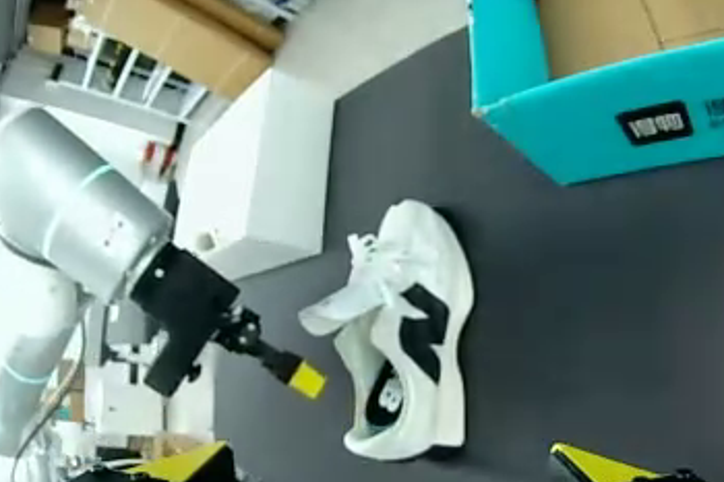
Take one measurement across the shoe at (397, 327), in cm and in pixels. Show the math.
True size: about 24.5 cm
Edges: (364, 237), (441, 447)
Size in pixels = sqrt((441 - 364)^2 + (447 - 237)^2) = 224 px
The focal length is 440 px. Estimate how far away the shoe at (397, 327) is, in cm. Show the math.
Depth = focal length * true size / size in pixels = 440 * 24.5 / 224 = 48.1 cm
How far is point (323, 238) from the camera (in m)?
0.702
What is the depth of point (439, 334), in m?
0.453
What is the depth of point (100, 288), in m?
0.293
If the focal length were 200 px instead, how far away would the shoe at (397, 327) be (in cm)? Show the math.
Depth = focal length * true size / size in pixels = 200 * 24.5 / 224 = 21.9 cm
